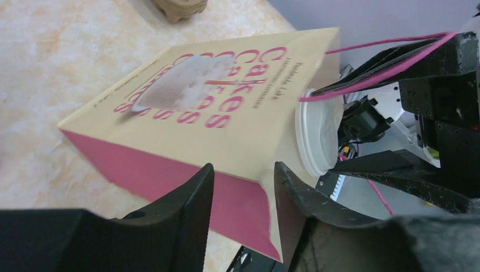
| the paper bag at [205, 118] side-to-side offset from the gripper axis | Left: 0.033 m |
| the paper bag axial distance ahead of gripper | 0.067 m |
